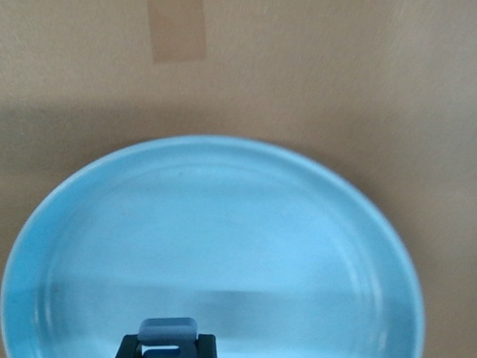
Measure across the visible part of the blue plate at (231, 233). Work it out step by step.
True span ≈ 18.2 cm
Opposite edges: (12, 252), (420, 299)
Span in the image = sqrt((420 - 12)^2 + (299 - 252)^2) = 411 px
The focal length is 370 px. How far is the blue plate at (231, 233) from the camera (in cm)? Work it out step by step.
Depth = focal length * true span / span in the image = 370 * 18.2 / 411 = 16.4 cm
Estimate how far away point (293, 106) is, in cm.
16.4
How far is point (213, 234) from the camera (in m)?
0.18
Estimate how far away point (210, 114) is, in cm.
16.8
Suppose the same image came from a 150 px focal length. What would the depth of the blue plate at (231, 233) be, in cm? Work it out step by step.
Depth = focal length * true span / span in the image = 150 * 18.2 / 411 = 6.6 cm
